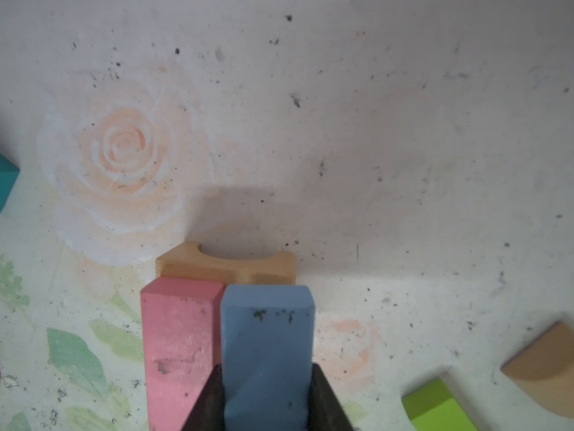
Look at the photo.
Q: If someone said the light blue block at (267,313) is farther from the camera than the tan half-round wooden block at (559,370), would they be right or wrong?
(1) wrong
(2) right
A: (1)
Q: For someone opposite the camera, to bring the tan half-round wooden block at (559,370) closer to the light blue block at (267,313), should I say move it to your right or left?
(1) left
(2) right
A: (2)
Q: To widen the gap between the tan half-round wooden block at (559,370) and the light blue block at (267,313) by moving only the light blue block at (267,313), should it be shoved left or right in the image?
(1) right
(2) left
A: (2)
